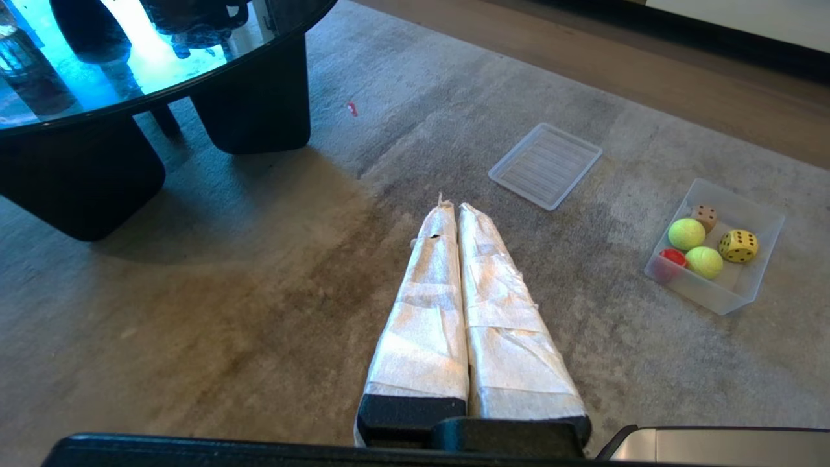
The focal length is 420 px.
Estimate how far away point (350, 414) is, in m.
0.70
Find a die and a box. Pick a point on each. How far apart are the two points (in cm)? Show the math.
Die: pixel (739, 244), depth ≈ 84.0 cm
Box: pixel (722, 294), depth ≈ 76.5 cm
Gap across the image ≈ 13.0 cm
Depth gap = 84.0 - 76.5 = 7.5 cm
Straight-line distance = √(gap across the image² + depth gap²) = √(13.0² + 7.5²) = 15.0 cm
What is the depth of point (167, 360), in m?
0.76
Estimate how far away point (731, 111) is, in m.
1.19
